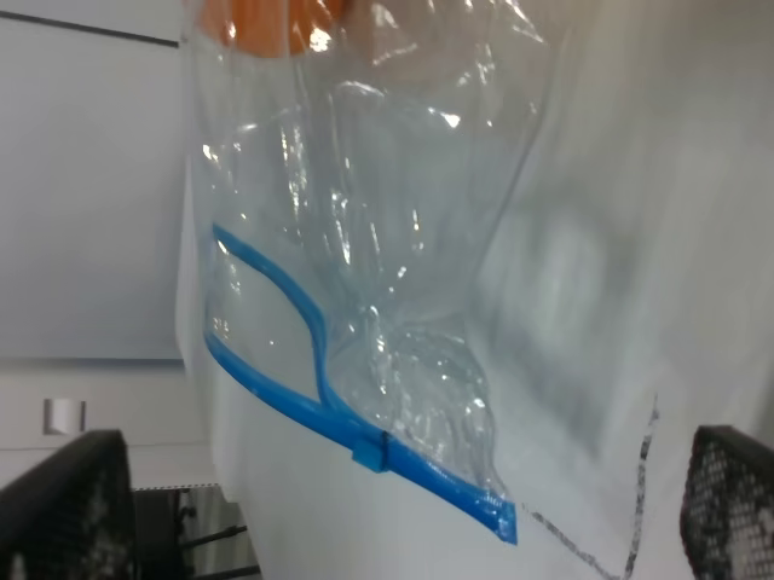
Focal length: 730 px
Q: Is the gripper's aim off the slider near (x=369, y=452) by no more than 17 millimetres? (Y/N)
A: N
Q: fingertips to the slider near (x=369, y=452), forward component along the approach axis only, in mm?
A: 64
